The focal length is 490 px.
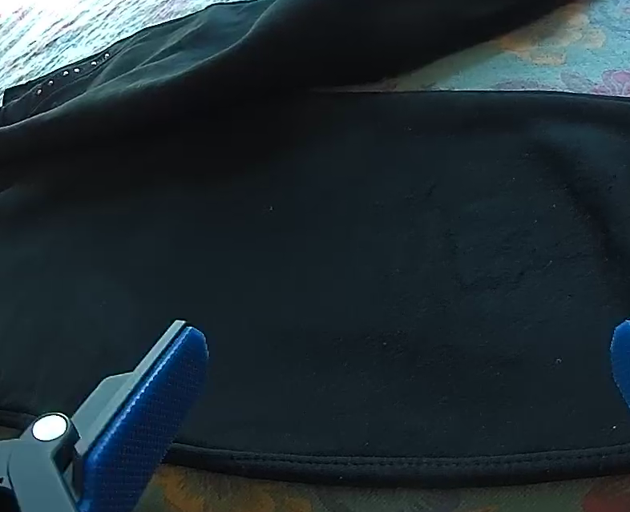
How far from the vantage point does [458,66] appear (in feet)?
0.82

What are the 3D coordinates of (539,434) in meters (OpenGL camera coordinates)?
(0.068, -0.060, -0.138)

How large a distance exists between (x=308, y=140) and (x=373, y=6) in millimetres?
83

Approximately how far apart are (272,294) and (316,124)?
0.10 m

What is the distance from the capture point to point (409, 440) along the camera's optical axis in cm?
15.5

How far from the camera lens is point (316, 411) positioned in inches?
6.80

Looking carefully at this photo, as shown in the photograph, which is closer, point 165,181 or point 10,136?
point 165,181

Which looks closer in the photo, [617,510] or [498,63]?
[617,510]

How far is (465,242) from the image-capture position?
0.19 metres

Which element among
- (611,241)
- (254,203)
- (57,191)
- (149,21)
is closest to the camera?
(611,241)

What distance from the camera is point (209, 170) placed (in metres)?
0.26

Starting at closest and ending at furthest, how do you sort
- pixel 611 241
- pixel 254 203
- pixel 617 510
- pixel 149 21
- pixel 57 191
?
1. pixel 617 510
2. pixel 611 241
3. pixel 254 203
4. pixel 57 191
5. pixel 149 21

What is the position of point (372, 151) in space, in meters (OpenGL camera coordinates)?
(0.027, 0.049, -0.228)

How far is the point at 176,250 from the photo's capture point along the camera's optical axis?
0.776 ft

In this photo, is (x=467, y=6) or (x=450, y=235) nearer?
(x=450, y=235)

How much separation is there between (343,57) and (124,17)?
0.38 m

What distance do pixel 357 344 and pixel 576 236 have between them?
94mm

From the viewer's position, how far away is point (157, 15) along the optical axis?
45.6 cm

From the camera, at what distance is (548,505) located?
5.01 inches

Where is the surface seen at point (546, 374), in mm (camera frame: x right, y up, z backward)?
(75, -42, -148)

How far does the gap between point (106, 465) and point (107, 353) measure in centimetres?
15.0

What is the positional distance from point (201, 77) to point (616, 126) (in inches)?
8.58

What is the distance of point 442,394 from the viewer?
0.523ft
